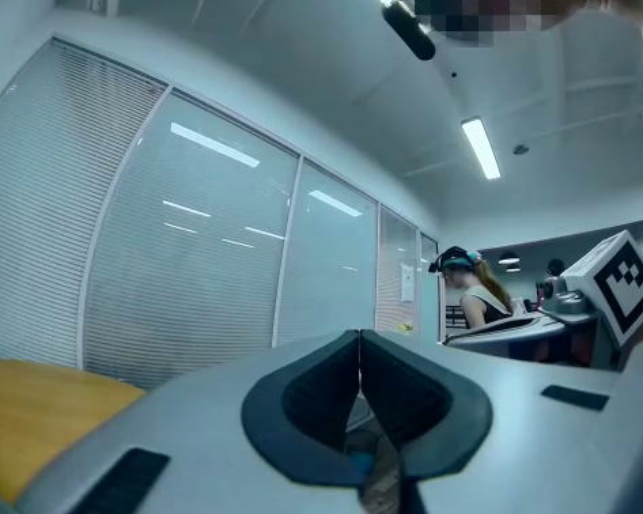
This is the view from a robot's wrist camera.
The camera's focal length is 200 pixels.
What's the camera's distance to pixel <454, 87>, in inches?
About 64.8 in.
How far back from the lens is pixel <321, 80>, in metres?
About 1.787 m.
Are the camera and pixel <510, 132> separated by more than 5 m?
No.
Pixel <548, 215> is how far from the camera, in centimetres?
About 205.7 cm.
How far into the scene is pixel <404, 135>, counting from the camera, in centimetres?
About 246.0 cm.
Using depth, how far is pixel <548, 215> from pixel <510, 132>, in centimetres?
About 151.9 cm.
